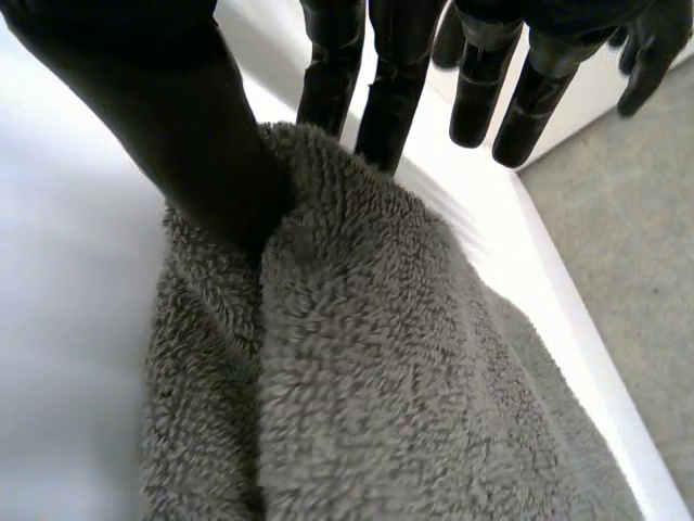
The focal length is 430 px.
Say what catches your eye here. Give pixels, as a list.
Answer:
- towel (369,369)

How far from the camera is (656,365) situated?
57.5cm

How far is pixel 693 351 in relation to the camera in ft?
1.79

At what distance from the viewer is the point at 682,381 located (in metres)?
0.55

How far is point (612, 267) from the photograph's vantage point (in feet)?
2.14

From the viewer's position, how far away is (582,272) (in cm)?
68.7
